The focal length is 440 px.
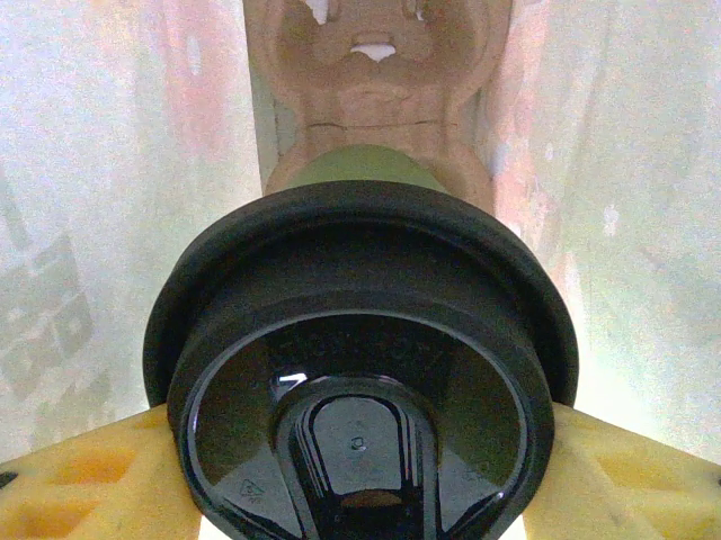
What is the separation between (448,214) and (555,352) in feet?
0.133

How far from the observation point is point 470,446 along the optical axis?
84 mm

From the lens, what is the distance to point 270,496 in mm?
89

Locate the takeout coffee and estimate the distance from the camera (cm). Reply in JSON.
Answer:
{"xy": [361, 371], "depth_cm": 8.0}

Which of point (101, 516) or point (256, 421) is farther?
point (256, 421)

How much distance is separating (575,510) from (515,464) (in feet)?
0.044

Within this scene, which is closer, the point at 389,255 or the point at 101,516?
the point at 101,516

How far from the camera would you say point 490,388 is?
8.1 centimetres

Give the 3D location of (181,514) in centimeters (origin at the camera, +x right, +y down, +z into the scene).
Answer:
(-3.3, 4.6, 8.3)

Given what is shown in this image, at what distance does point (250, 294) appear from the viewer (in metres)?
0.078

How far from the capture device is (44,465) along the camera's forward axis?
68 millimetres

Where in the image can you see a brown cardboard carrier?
(372, 79)

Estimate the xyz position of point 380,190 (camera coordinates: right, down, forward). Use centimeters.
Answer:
(0.4, -1.5, 8.4)

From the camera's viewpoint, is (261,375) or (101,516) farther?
(261,375)

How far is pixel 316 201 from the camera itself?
0.081 meters

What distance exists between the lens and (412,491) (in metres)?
0.090

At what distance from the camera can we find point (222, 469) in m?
0.084

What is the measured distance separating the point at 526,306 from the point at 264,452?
0.199 feet
